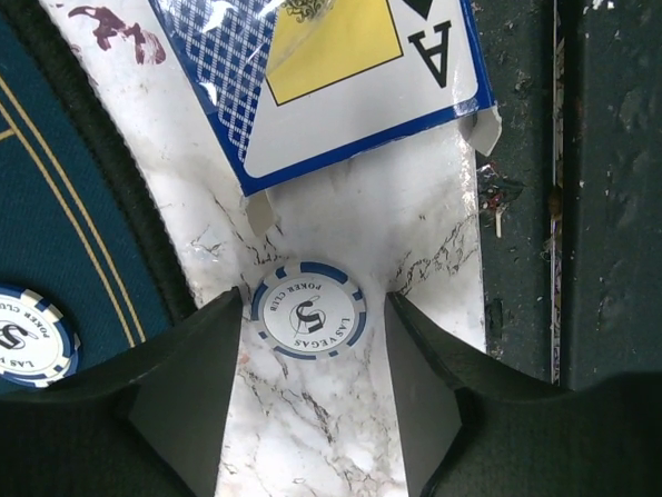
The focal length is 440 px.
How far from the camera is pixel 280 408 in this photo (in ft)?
0.581

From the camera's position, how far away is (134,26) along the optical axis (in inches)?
4.50

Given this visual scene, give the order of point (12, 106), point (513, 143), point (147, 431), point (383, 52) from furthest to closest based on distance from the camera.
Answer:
point (513, 143) → point (12, 106) → point (383, 52) → point (147, 431)

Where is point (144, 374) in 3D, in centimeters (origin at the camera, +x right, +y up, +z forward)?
(-3.4, -2.3, 7.9)

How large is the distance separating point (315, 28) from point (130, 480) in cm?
9.4

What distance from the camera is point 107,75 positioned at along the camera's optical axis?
120 mm

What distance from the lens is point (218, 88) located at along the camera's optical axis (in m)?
0.101

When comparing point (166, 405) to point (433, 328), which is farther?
point (433, 328)

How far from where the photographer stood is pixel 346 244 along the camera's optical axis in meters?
0.142

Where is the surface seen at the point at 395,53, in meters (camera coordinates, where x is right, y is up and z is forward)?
(0.015, 0.044, 0.097)

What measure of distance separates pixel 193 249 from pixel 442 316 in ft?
0.292

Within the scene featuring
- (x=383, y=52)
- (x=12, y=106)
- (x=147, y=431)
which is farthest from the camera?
(x=12, y=106)

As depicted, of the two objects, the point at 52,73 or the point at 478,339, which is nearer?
the point at 52,73

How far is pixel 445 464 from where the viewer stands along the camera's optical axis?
0.074 metres

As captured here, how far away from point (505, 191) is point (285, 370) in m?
0.104

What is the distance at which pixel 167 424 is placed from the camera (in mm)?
83

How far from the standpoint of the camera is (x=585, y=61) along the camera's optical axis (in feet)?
0.382

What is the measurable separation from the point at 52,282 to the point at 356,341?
107 millimetres

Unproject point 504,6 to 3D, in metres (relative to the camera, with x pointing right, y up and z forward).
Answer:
(0.050, 0.070, 0.123)

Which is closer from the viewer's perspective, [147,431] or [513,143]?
[147,431]

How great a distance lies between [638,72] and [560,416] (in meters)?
0.116

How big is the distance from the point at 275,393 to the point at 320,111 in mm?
115

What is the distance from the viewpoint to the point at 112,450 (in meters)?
0.062
